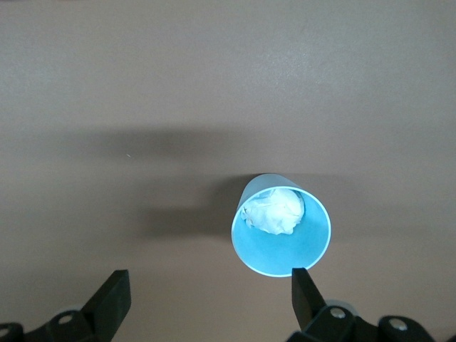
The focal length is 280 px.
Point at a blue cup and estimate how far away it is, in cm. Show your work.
Position in the image: (271, 254)
Edge pixels: (258, 272), (300, 188)
Size in pixels = √((300 − 258)² + (272 − 188)²) = 94 px
Real size ≈ 8.1 cm
Depth = focal length × real size / size in pixels = 280 × 8.1 / 94 = 24.1 cm
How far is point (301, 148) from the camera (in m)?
0.276
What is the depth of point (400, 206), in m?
0.288
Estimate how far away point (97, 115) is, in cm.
27.3
